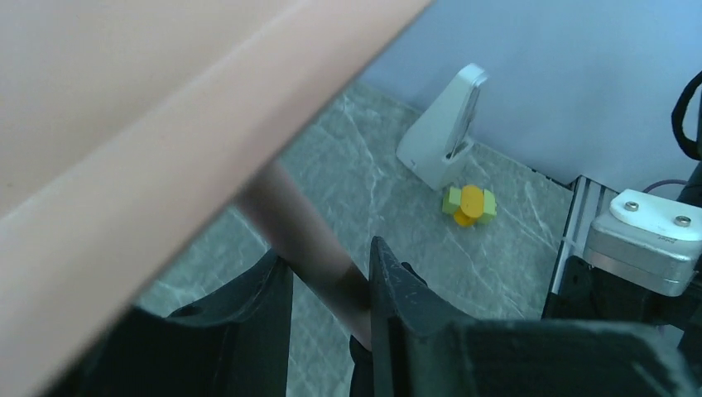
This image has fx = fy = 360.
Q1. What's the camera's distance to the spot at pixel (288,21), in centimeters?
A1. 8.8 centimeters

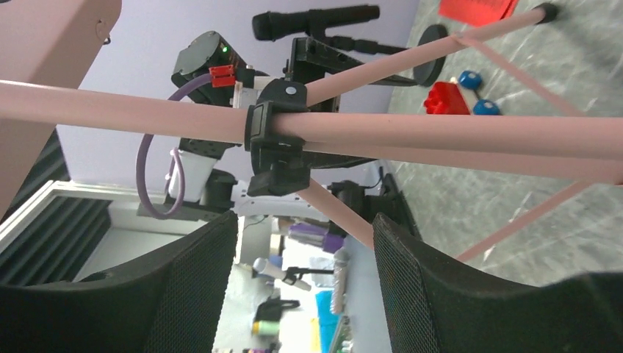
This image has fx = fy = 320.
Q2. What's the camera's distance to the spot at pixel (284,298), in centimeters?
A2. 273.3 centimeters

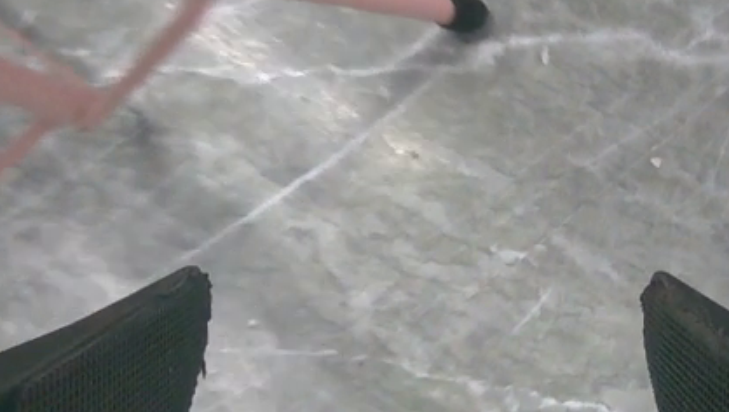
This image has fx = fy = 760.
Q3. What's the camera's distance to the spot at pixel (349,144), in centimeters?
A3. 39.5 centimeters

